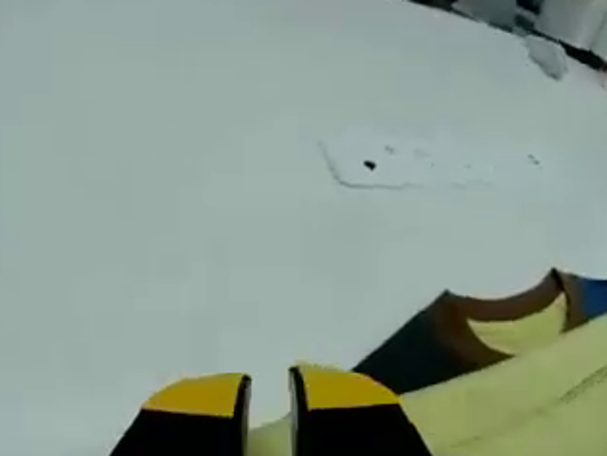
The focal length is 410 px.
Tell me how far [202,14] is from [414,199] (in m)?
0.362

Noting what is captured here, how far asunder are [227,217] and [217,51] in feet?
0.768

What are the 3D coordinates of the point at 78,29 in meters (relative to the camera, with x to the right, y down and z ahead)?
(-0.243, -0.214, 0.361)

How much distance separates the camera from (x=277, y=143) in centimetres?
29.7

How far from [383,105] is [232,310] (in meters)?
0.273

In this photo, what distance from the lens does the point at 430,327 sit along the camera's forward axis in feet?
0.687

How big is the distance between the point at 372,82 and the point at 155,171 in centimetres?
27.0

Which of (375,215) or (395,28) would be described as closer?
(375,215)

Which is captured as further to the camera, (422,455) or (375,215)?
(375,215)

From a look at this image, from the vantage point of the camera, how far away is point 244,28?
44.8 centimetres

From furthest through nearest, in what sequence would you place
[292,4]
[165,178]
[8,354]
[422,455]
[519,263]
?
[292,4], [519,263], [165,178], [8,354], [422,455]

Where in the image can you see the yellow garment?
[540, 391]

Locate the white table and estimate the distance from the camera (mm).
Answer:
[57,188], 213 mm

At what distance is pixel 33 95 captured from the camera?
26.7 centimetres

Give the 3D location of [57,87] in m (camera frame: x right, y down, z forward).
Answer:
(-0.202, -0.113, 0.280)

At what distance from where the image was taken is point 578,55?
1.170m

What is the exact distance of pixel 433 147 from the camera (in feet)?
1.158

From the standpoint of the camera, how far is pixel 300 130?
31.7 cm

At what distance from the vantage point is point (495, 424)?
173mm
